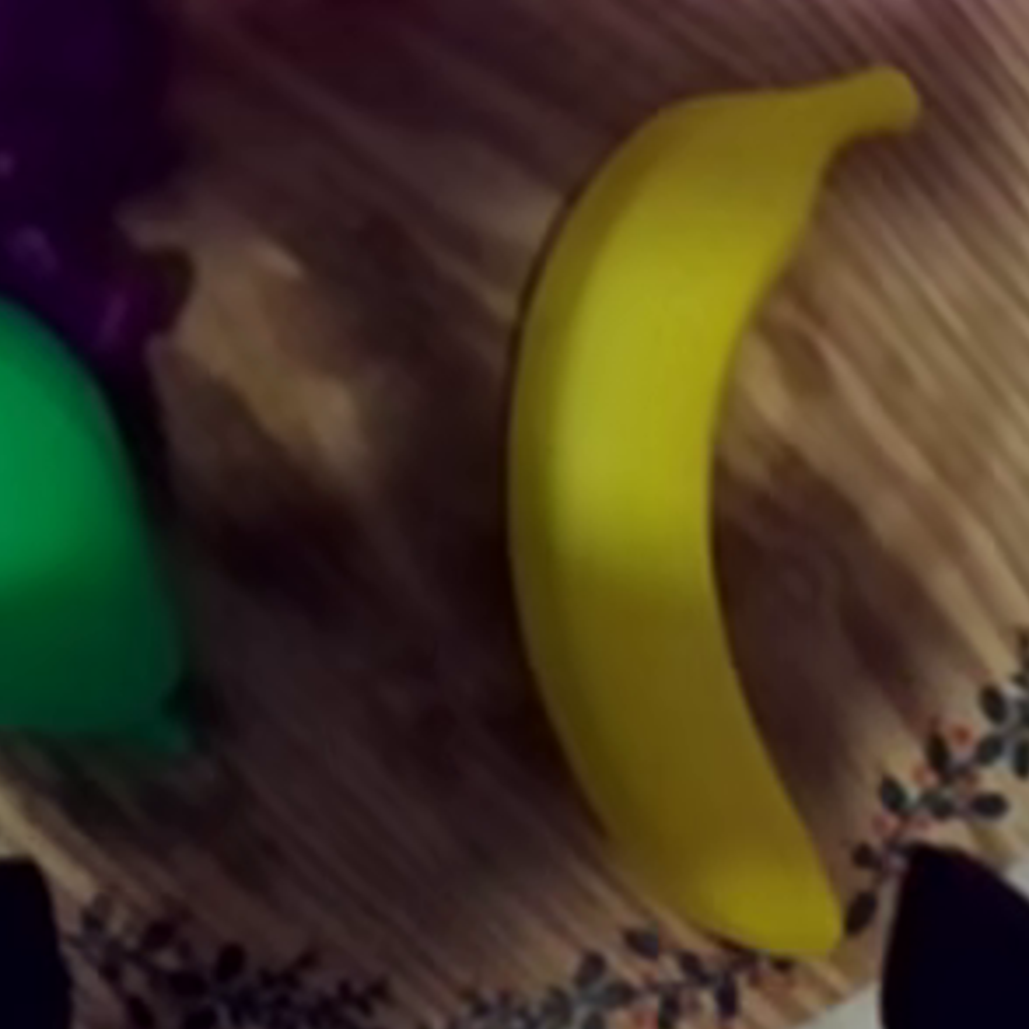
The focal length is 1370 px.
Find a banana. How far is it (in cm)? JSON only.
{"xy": [691, 215], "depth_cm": 19.3}
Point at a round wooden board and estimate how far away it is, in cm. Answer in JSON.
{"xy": [372, 953], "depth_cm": 23.1}
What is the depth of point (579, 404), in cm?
19.3
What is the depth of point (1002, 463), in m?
0.229
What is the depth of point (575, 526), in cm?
19.4
